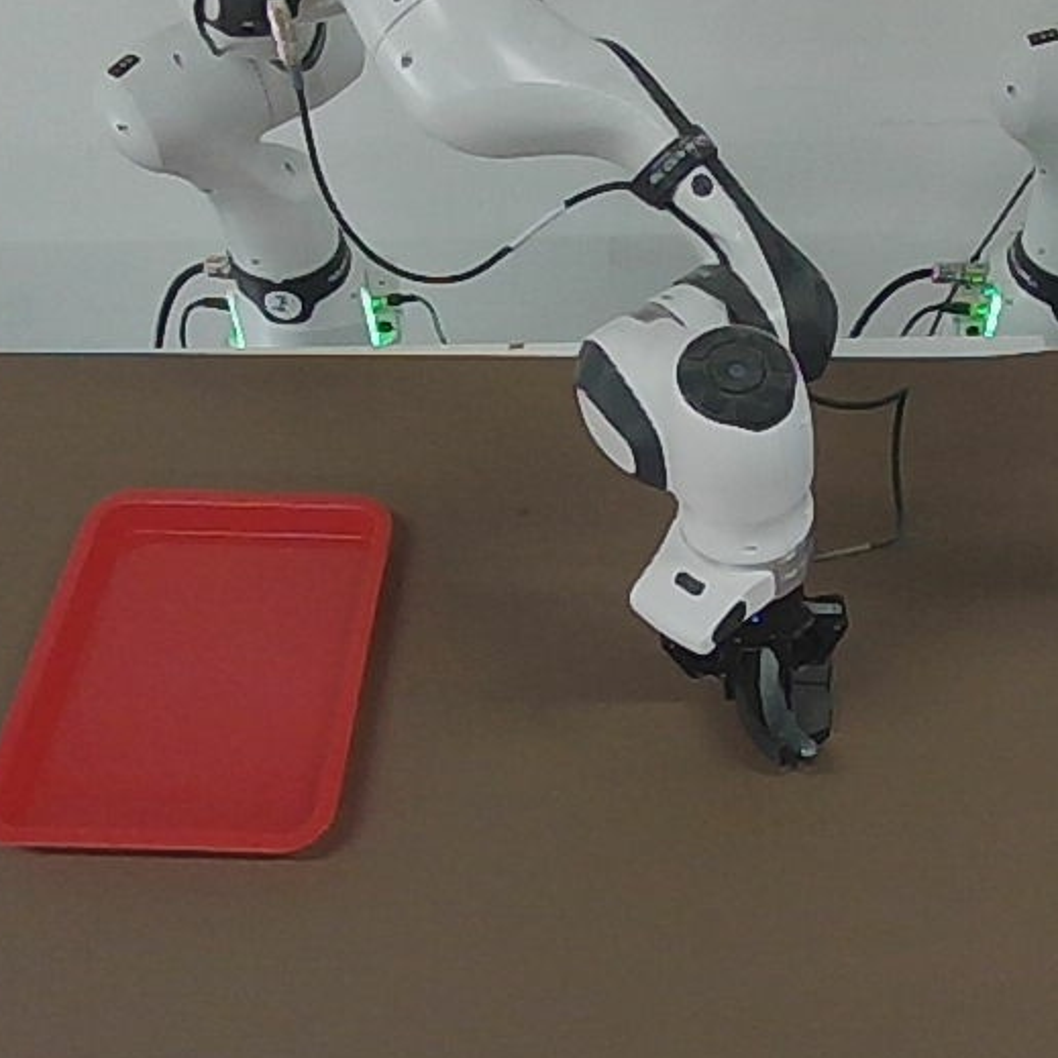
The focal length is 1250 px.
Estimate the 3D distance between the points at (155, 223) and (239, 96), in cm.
84.3
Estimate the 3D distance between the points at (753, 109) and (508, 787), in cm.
114.1
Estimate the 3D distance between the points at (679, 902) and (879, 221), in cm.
129.2
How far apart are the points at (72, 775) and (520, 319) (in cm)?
122.4
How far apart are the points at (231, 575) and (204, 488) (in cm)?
11.0
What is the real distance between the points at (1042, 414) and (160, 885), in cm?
87.4
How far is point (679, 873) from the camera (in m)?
0.926
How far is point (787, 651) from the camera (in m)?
0.929
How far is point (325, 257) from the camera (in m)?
1.265
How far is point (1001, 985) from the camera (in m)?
0.884
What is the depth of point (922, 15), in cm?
162.3
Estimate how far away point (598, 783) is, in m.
0.969
